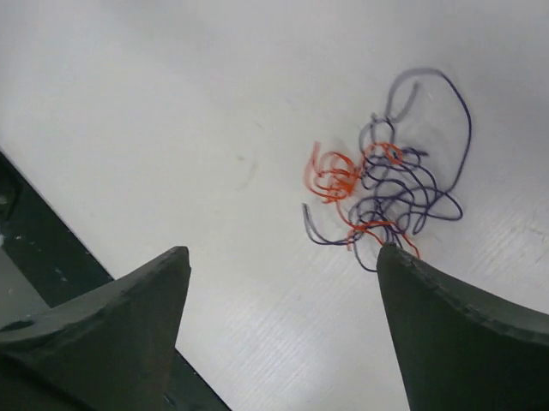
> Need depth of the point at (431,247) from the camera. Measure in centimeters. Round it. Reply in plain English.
The depth of the point at (431,247) is 29 cm.
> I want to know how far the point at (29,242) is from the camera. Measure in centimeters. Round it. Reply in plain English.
Measured from the camera, the point at (29,242) is 52 cm away.
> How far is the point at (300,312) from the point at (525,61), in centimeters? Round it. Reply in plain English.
The segment joining the point at (300,312) and the point at (525,61) has a length of 27 cm.
